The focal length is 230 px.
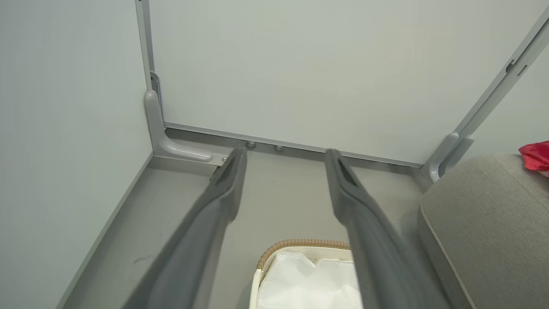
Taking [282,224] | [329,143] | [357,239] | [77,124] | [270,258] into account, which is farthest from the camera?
[329,143]

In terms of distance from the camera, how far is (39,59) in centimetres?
23.3

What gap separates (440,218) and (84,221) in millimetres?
739

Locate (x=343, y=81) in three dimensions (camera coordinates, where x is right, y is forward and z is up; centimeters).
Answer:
(19.5, 62.0, 20.7)

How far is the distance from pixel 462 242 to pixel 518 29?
575 millimetres

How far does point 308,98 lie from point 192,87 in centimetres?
33.2

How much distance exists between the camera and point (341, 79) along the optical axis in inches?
24.24

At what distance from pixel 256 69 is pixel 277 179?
34.5 cm

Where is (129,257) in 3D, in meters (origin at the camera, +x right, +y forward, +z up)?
(-0.309, 0.484, -0.220)

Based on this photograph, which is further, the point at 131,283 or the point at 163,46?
the point at 163,46

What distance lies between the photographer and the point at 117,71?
0.380 meters

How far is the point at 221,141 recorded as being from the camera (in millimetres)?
809

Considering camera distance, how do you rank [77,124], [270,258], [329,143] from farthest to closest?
[329,143] → [270,258] → [77,124]

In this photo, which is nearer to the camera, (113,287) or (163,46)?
(113,287)

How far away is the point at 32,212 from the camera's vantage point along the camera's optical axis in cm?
26.5

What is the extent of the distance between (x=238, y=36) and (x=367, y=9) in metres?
0.313

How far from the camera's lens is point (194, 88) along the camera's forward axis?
628 mm

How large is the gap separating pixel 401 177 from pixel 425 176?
8.4 centimetres

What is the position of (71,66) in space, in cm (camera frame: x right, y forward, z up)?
(-26.3, 27.9, 11.4)

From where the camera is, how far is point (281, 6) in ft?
1.625

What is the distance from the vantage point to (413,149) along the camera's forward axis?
788 millimetres

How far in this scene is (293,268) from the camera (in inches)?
17.20

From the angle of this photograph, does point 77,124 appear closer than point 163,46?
Yes
